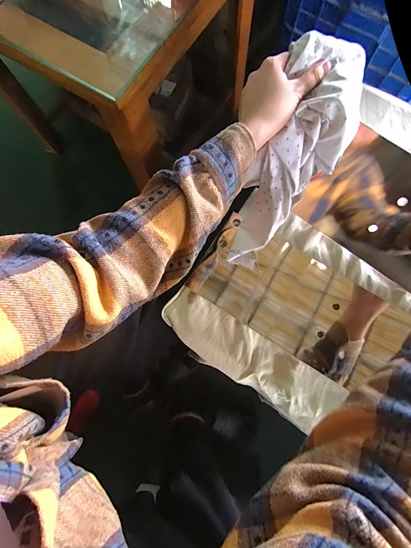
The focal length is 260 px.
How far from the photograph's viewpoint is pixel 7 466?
0.206 metres

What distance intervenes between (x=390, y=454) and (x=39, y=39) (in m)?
0.746

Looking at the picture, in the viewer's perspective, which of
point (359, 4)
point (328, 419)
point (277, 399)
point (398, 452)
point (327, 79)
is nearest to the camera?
point (398, 452)

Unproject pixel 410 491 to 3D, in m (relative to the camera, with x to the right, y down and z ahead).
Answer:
(0.162, 0.172, 0.202)

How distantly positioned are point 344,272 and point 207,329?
248 mm

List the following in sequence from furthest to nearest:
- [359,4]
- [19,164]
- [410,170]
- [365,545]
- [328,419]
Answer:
[19,164] > [410,170] > [359,4] > [328,419] > [365,545]

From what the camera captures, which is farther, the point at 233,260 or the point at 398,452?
the point at 233,260

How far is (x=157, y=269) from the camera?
0.289m

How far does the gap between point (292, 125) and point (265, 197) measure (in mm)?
101

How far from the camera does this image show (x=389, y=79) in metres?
0.648

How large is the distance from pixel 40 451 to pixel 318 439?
0.297 meters

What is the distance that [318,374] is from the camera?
0.400 metres

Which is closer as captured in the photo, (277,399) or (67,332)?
(67,332)

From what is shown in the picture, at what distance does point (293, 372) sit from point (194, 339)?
0.527 ft

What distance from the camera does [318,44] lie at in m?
0.316

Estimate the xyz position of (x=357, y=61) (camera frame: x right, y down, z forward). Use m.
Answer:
(0.199, -0.278, 0.336)

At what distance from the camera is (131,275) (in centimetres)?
27.8

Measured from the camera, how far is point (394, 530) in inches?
7.09

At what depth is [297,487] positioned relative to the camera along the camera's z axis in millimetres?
220

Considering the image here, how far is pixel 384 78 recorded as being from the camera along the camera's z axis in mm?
649

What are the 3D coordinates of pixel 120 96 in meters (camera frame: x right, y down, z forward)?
(-0.136, -0.284, 0.409)

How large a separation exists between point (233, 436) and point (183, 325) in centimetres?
43.1
